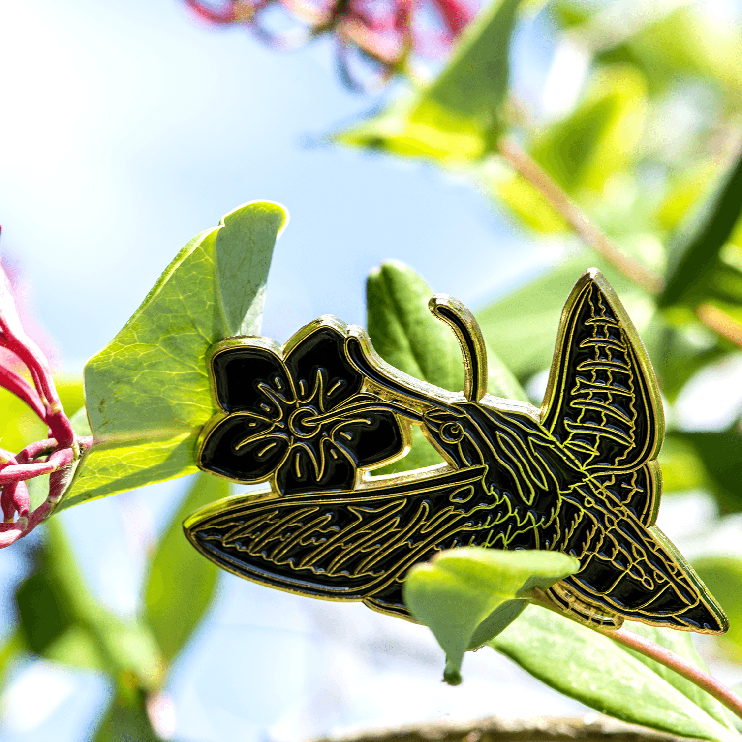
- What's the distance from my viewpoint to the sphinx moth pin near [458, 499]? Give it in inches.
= 4.2
